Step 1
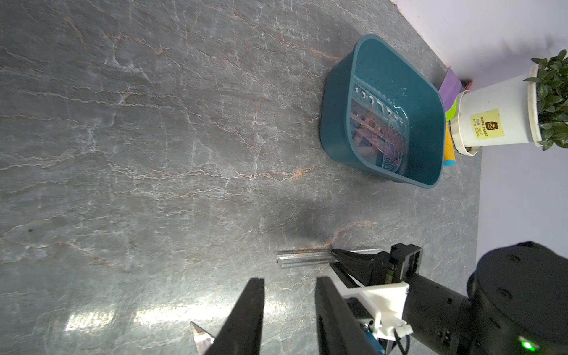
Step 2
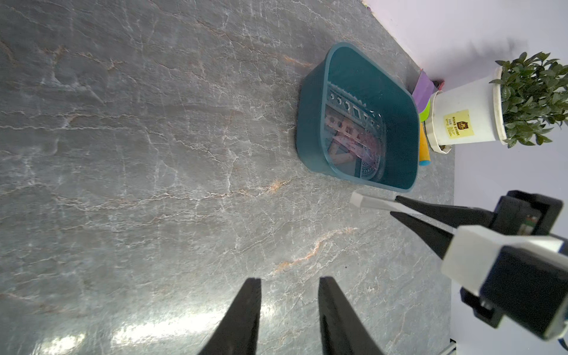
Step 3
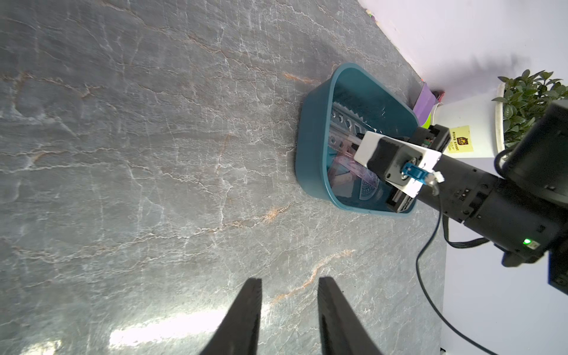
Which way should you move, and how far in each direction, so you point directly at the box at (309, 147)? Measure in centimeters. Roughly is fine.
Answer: right 3; up 1
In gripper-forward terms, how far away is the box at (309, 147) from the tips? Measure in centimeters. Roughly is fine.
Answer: 16
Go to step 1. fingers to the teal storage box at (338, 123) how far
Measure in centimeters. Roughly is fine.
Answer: 19
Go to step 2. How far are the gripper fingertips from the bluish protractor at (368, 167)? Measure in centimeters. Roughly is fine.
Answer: 32
